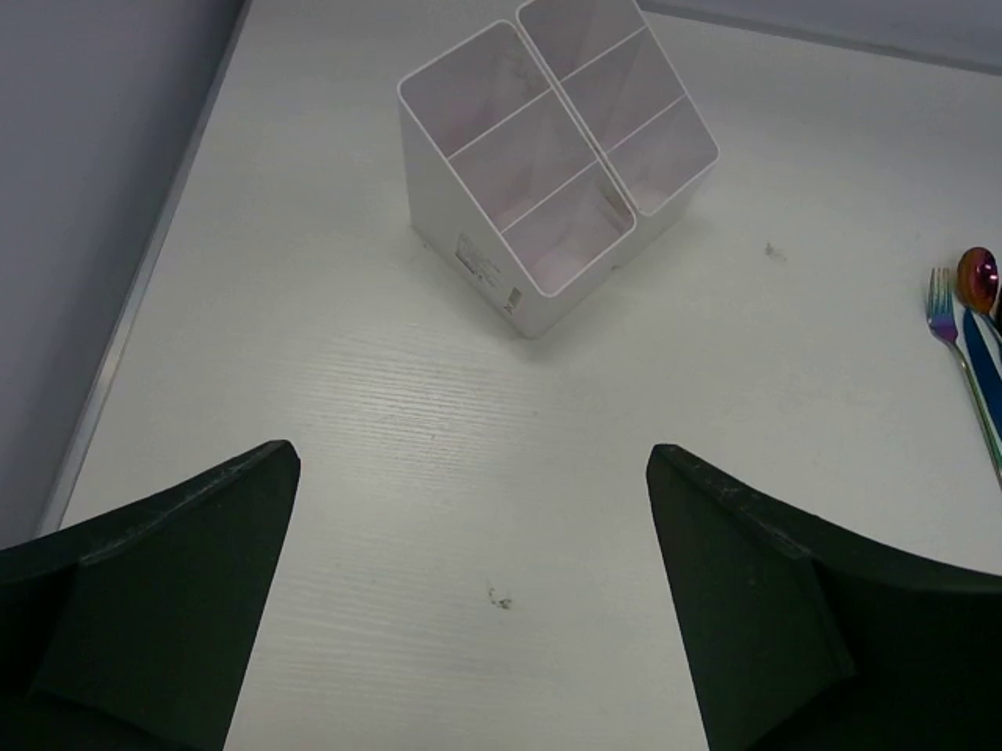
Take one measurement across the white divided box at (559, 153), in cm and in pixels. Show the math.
Actual size ≈ 21.6 cm
Edges: (423, 235), (679, 82)
Size in pixels = √((679 − 423)² + (235 − 82)²) = 298 px
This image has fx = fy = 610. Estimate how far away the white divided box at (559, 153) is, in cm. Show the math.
Distance = focal length × actual size / size in pixels = 610 × 21.6 / 298 = 44.2 cm
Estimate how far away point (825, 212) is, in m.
0.520
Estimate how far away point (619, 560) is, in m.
0.406
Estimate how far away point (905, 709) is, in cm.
6.1
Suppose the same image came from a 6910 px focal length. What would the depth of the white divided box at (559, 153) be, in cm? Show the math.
Distance = focal length × actual size / size in pixels = 6910 × 21.6 / 298 = 500.9 cm
